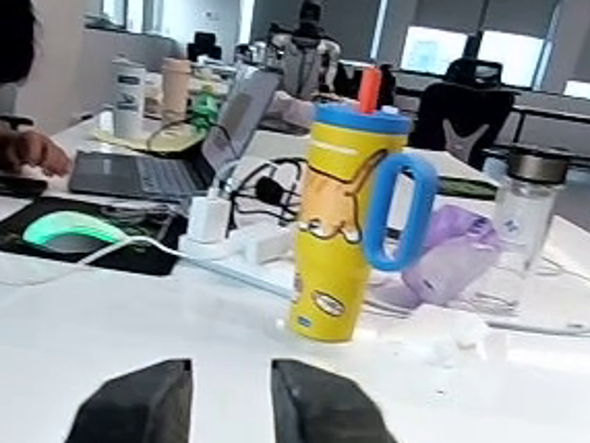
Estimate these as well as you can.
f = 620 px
**Question:** what is distance of the surface at x=148, y=172 to the camera
(A) 58.4 cm
(B) 118.2 cm
**Answer:** B

**Question:** Which has the larger distance to the camera, the surface at x=292, y=305 or the surface at x=125, y=210?
(A) the surface at x=125, y=210
(B) the surface at x=292, y=305
**Answer:** A

**Question:** What distance separates the surface at x=516, y=379 from the camera?
(A) 30.6 cm
(B) 59.3 cm
(C) 223.9 cm
(D) 115.3 cm
**Answer:** B

**Question:** So which is further, the surface at x=3, y=342 or the surface at x=419, y=292?
(A) the surface at x=3, y=342
(B) the surface at x=419, y=292
**Answer:** B

**Question:** How much distance separates the camera from the surface at x=79, y=220?
(A) 28.3 cm
(B) 74.0 cm
(C) 45.7 cm
(D) 119.7 cm
**Answer:** B

**Question:** Not the pixel distance, the real one: how far is the surface at x=125, y=210 from the surface at x=3, y=342?
(A) 29.7 cm
(B) 12.5 cm
(C) 19.2 cm
(D) 45.7 cm
**Answer:** D

